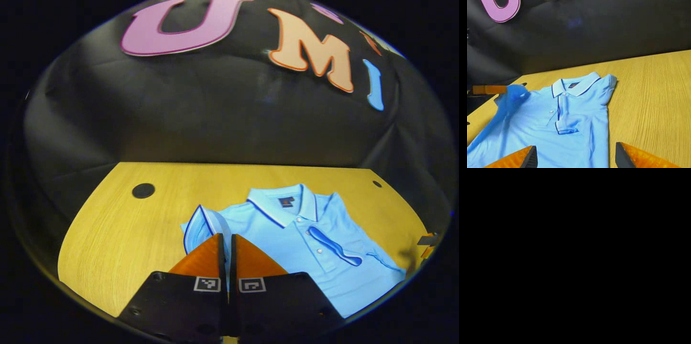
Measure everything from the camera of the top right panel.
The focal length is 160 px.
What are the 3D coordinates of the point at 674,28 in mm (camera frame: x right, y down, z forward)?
(329, -212, 443)

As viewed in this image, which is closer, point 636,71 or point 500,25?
point 636,71

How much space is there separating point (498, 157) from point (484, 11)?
757 mm

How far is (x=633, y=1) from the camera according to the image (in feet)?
1.462

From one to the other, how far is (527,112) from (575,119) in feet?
0.600

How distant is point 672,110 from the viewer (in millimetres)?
262

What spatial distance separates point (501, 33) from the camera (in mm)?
676

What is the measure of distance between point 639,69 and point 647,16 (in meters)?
0.211

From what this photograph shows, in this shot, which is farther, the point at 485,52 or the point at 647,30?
the point at 485,52

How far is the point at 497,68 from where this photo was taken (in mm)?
814

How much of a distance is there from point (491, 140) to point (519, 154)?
298 millimetres

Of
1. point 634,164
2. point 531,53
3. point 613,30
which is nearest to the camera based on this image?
point 634,164

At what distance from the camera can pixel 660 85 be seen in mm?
349

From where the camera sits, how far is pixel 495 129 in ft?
1.267

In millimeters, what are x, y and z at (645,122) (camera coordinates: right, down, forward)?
(120, 79, 263)

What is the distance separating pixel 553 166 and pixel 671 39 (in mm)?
548

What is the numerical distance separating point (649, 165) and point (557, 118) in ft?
0.923

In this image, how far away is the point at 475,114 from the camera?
534 millimetres

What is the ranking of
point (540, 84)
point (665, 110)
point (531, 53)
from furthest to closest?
point (531, 53), point (540, 84), point (665, 110)

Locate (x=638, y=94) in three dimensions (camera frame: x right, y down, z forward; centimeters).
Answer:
(13.6, 2.9, 34.4)

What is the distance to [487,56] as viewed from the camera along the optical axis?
79.2cm

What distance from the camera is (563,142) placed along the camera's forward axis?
0.927 feet

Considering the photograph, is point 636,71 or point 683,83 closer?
point 683,83
